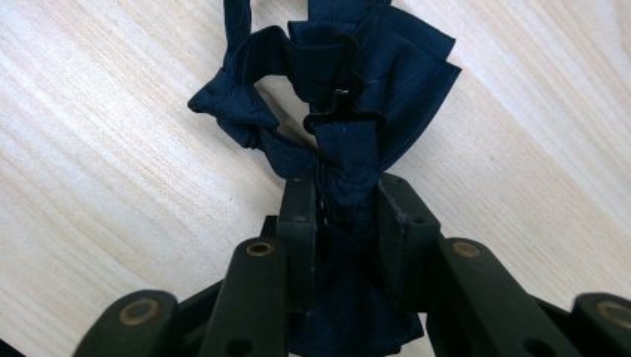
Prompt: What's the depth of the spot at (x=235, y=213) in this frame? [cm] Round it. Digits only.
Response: 13

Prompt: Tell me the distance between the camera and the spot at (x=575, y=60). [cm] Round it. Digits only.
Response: 13

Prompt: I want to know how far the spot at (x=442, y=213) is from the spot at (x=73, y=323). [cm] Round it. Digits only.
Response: 15

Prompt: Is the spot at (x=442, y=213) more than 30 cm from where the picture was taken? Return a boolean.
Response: false

